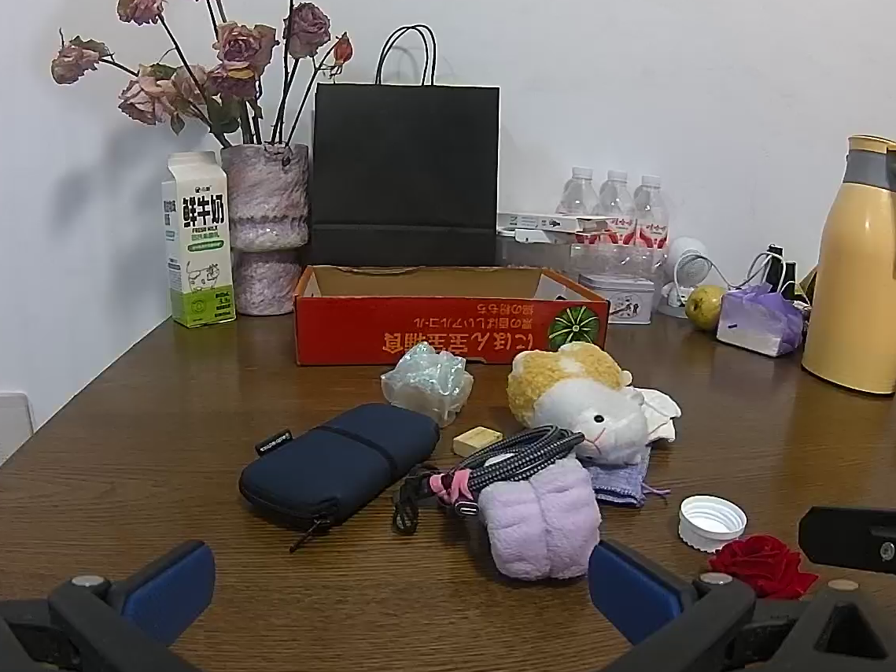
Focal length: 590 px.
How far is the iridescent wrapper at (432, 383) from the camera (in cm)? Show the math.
True size: about 6.0 cm
Edges: (395, 366), (467, 399)
Apparent size = sqrt((467 - 395)^2 + (399 - 366)^2) = 79 px
Distance = focal length * true size / apparent size = 590 * 6.0 / 79 = 44.8 cm
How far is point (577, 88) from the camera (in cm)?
81.2
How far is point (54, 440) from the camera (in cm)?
41.1
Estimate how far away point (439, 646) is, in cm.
23.5
